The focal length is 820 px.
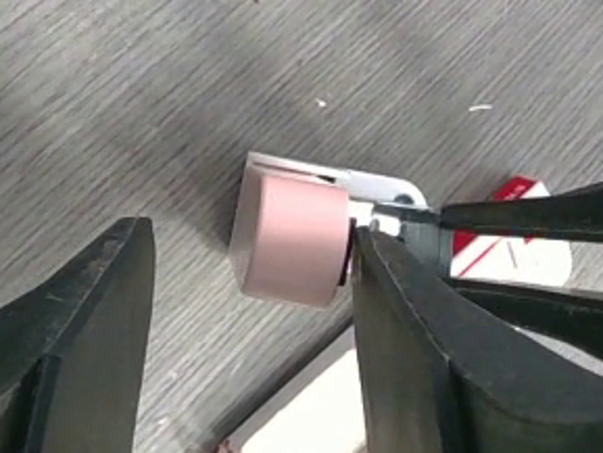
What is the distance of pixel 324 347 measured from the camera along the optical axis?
235mm

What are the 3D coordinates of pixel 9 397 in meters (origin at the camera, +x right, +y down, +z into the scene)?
(-0.025, 0.015, 0.070)

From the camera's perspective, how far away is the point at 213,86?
199 millimetres

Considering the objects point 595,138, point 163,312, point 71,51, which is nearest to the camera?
point 71,51

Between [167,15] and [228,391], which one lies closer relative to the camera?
[167,15]

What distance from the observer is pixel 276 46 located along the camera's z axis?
0.207 m

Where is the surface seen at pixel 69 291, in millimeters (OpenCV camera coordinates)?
(-30, 8, 106)

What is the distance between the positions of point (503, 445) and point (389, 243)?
73 mm

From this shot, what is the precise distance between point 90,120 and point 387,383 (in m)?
0.104

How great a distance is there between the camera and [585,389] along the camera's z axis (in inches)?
3.07

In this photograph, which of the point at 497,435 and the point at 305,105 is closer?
the point at 497,435

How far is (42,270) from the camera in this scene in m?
0.182

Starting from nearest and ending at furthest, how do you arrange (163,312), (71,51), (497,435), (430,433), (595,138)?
(497,435)
(430,433)
(71,51)
(163,312)
(595,138)

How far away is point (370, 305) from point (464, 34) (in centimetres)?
14.6

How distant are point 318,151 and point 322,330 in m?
0.051

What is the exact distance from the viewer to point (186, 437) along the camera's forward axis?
21.3cm

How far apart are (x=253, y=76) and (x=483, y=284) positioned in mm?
75

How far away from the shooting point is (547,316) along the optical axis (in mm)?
177

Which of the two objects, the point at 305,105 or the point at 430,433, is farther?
the point at 305,105

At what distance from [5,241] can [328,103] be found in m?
0.091

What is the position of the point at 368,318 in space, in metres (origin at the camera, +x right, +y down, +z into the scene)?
(0.010, 0.013, 0.125)

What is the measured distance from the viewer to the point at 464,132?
0.252 meters

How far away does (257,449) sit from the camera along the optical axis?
223 mm
